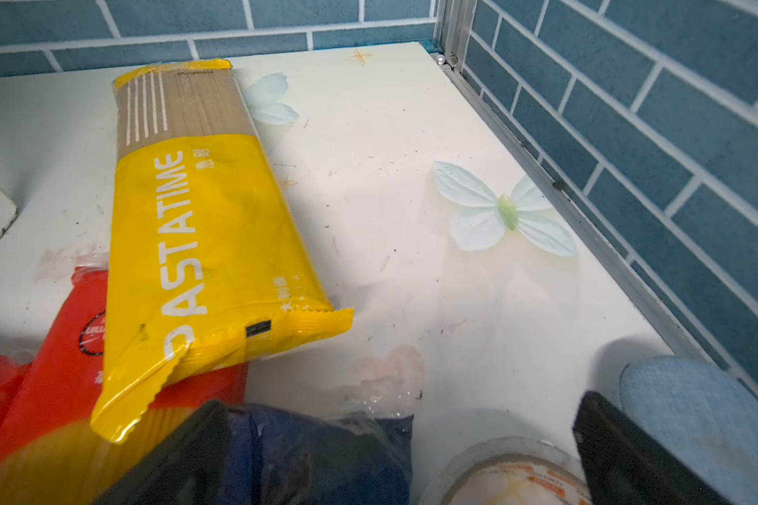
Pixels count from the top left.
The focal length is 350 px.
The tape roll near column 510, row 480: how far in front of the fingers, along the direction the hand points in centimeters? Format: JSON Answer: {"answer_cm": 2}
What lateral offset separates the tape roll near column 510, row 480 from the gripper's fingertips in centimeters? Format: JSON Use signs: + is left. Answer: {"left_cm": -5}
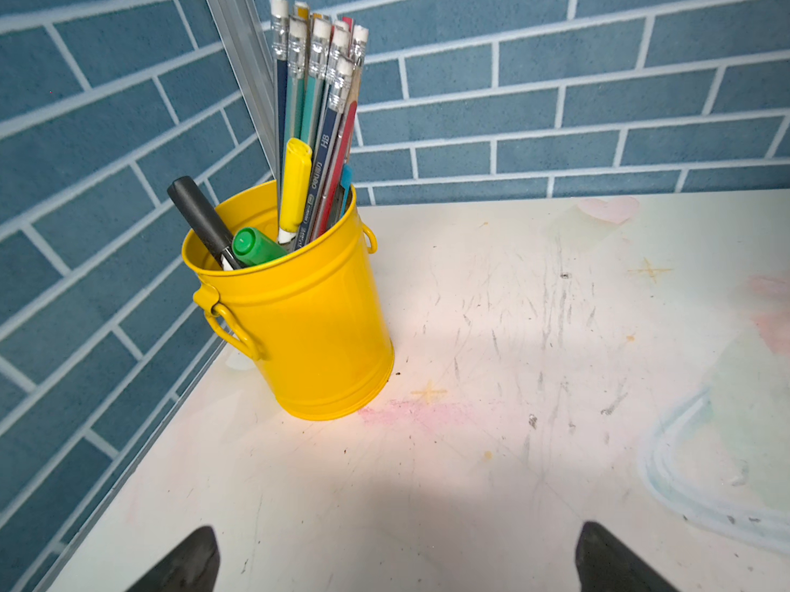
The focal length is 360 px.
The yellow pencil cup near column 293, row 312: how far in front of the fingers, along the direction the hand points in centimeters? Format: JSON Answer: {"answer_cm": 11}
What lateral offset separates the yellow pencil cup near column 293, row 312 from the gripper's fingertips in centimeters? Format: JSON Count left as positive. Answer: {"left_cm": 5}
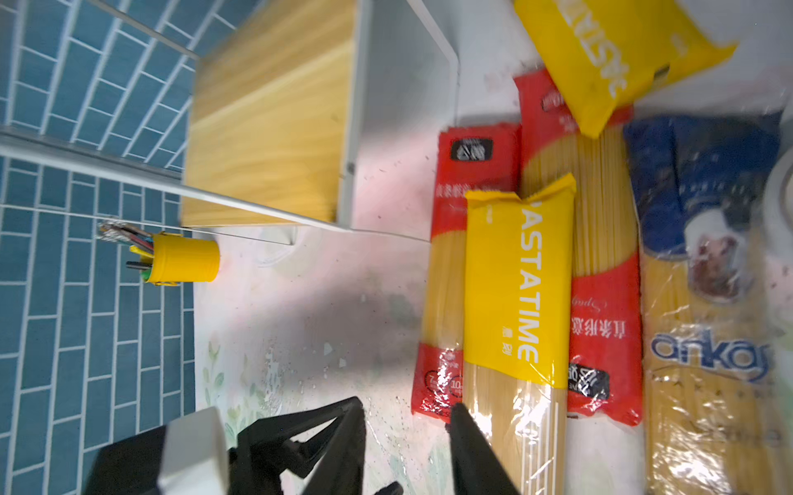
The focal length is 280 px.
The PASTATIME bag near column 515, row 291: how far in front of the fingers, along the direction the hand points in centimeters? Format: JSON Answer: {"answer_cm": 13}
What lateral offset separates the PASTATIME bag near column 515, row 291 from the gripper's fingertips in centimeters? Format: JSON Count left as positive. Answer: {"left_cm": -10}
